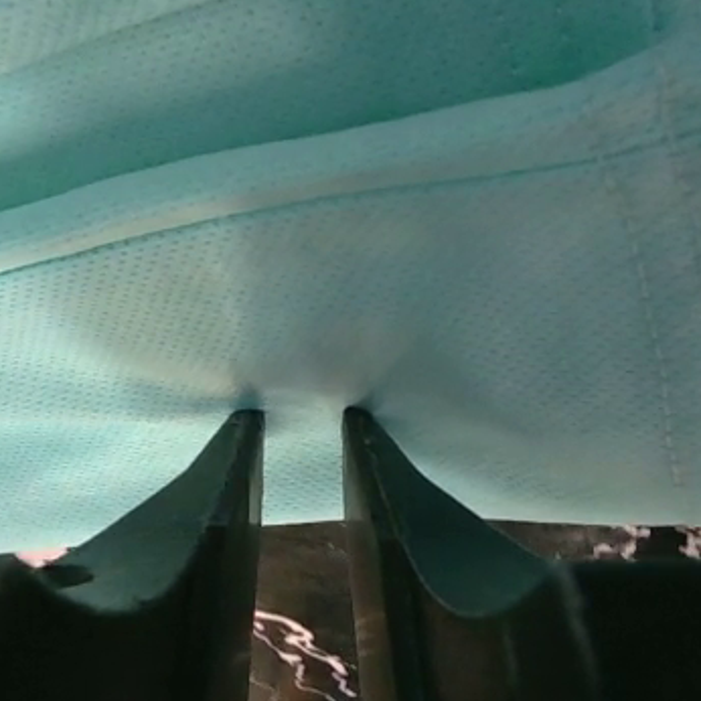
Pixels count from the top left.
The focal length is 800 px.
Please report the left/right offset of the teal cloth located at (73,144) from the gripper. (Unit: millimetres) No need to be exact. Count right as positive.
-29
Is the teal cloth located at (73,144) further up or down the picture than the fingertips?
up
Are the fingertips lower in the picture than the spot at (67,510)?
no
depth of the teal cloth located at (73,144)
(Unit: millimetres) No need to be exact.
105
